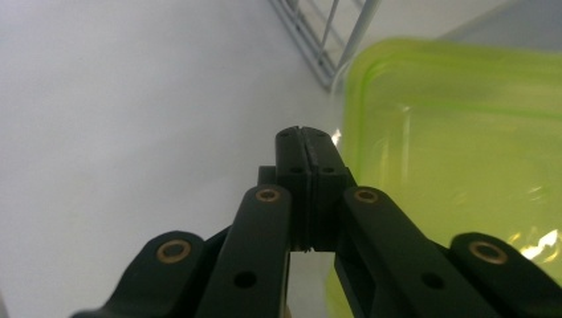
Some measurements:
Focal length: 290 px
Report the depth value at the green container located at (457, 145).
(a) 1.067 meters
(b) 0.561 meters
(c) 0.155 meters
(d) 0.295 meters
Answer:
c
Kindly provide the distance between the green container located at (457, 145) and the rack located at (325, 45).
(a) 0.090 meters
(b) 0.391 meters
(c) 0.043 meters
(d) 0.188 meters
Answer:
a
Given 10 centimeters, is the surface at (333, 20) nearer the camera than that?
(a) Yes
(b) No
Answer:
b
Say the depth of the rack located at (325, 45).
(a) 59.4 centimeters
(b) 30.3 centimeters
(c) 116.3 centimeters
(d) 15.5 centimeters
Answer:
d
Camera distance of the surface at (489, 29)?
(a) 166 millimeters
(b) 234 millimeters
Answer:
a
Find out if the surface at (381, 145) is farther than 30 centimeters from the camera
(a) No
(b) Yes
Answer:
a
